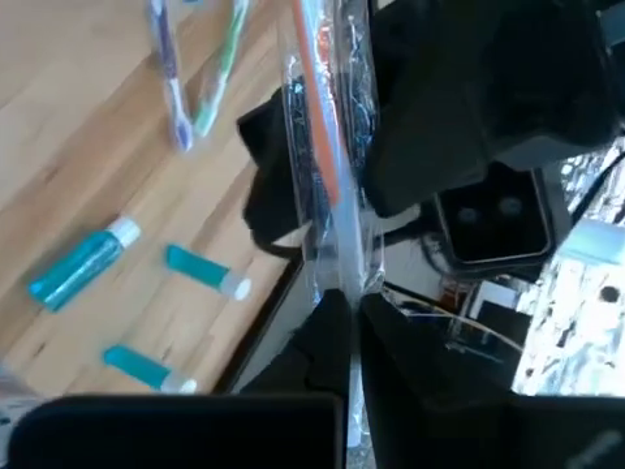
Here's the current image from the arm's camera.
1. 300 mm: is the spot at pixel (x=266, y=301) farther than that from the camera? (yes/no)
yes
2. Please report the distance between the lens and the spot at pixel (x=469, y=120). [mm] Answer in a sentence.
I'd say 101 mm.
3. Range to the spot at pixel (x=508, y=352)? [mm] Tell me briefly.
Roughly 3409 mm from the viewpoint.
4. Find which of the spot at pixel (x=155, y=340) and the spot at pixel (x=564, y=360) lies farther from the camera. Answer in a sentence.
The spot at pixel (x=564, y=360) is the more distant one.
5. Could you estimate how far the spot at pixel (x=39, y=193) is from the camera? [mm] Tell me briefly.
Maybe 294 mm.
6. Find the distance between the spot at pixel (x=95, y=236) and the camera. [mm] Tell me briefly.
Somewhere near 333 mm.
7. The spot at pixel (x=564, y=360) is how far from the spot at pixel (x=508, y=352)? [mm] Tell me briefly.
Approximately 997 mm.
